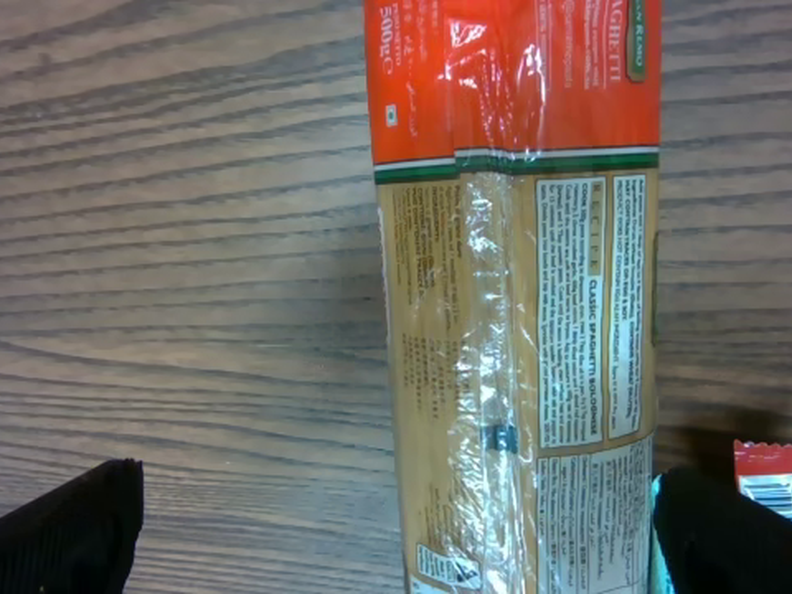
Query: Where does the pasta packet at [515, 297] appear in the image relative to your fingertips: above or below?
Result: In the image, the pasta packet at [515, 297] is above the fingertips.
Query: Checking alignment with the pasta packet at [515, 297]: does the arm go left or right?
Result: Confirmed: right.
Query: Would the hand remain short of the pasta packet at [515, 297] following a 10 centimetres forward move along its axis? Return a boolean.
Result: False
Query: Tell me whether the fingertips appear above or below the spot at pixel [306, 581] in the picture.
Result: In the picture, the fingertips are above the spot at pixel [306, 581].
